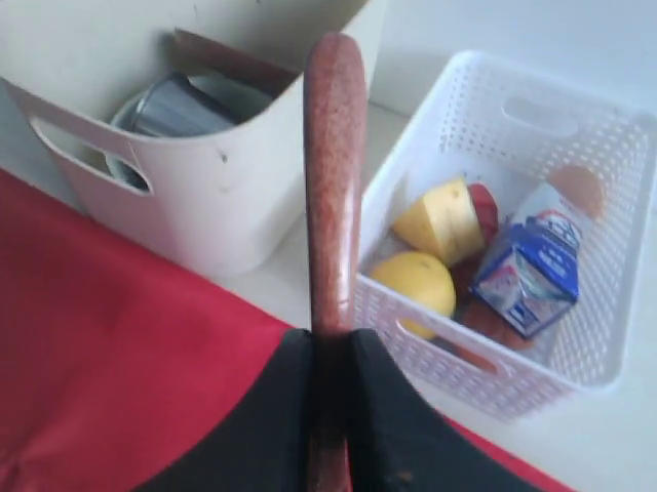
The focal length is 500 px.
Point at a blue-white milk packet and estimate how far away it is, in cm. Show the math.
Location: (529, 271)
Edge pixels: (502, 228), (578, 296)
Size in the image = √((578 − 502)² + (296 − 228)²) = 102 px
Real size ≈ 6.1 cm
Distance from the camera = focal length × real size / size in the image = 500 × 6.1 / 102 = 29.9 cm
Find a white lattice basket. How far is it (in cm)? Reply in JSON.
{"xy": [616, 205], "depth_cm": 33.5}
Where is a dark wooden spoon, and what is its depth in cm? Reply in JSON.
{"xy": [334, 174], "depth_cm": 9.0}
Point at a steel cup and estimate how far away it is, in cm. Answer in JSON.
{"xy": [169, 108], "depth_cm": 32.8}
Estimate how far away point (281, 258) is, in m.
0.357
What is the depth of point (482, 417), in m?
0.302
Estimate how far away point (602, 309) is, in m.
0.274
